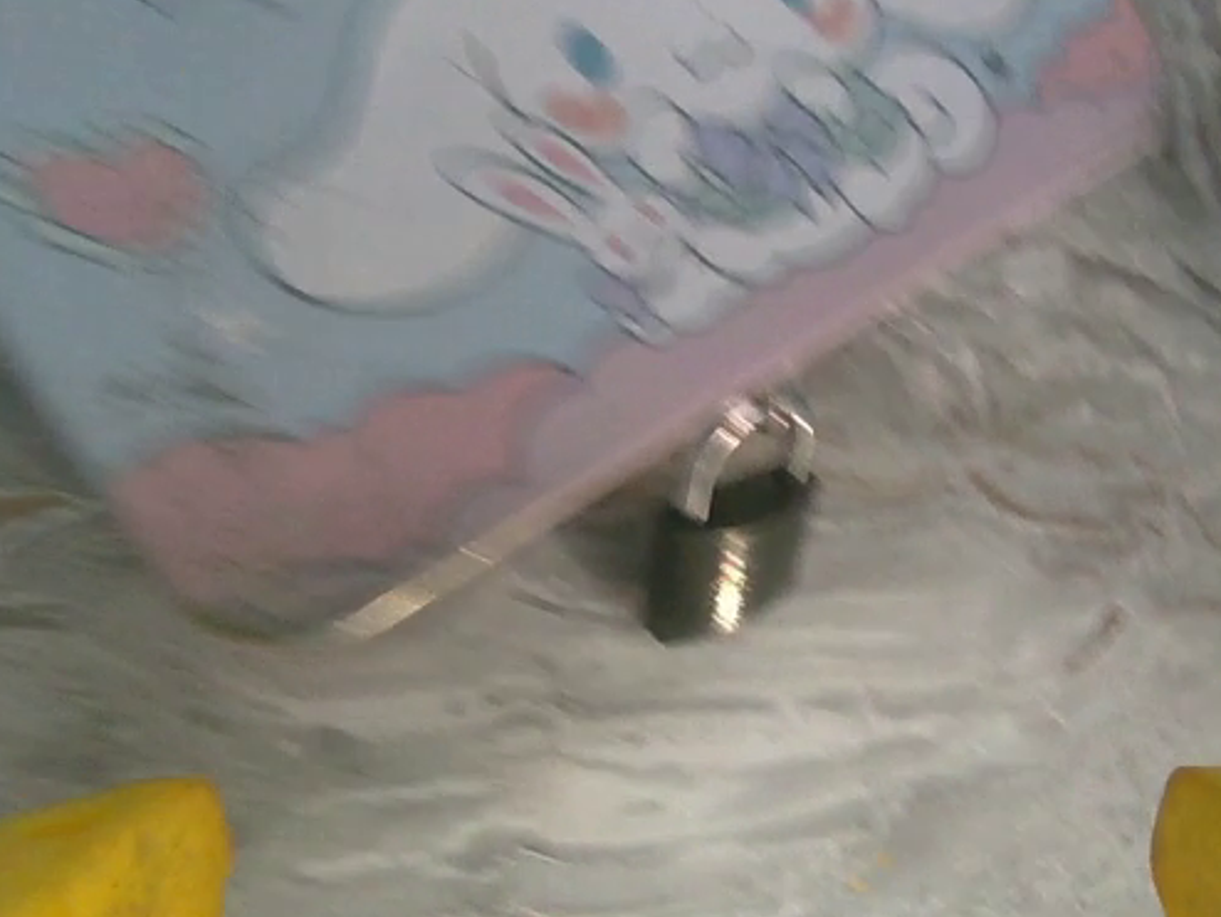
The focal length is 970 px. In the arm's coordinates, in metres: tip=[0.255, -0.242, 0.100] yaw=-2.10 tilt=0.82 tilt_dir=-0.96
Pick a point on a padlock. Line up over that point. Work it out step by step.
Padlock: pixel (727, 535)
Where the gripper would land: (484, 790)
Gap right in the image ≈ 0.034 m
Gap up in the image ≈ 0.042 m
Image right, in the arm's axes = (cos(yaw), sin(yaw)) = (cos(-2.10), sin(-2.10)) = (-0.505, -0.863)
Image up, in the arm's axes = (-sin(yaw), cos(yaw)) = (0.863, -0.505)
Move = gap right × image right + gap up × image up = 0.034 × (-0.505, -0.863) + 0.042 × (0.863, -0.505) = (0.019, -0.051) m
Goal = tip + move = (0.255, -0.242) + (0.019, -0.051) = (0.274, -0.293) m
Length of the move = √(0.019² + (-0.051)²) = 0.054 m
Lined up to begin with (within 0.02 m)? 0.054 ≥ 0.02, so no
